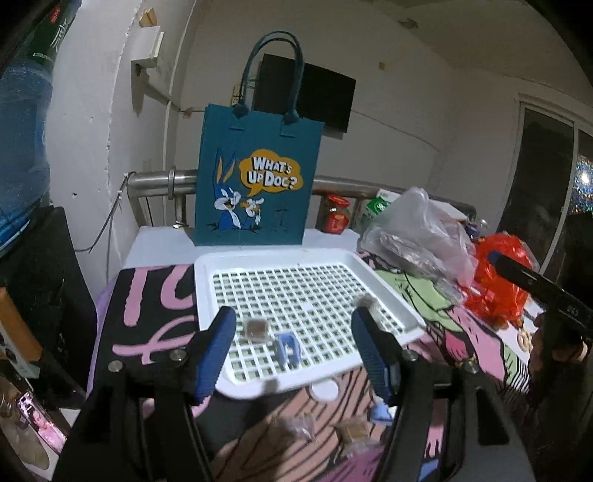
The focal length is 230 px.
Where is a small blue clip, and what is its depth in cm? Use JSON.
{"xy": [287, 343], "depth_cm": 25.7}
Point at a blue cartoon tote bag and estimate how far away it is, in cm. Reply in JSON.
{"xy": [258, 159], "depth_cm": 45.3}
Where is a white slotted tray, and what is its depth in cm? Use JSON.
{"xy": [307, 293], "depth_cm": 37.3}
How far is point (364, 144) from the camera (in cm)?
181.8
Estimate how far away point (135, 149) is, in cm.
43.6
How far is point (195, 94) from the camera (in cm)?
115.4
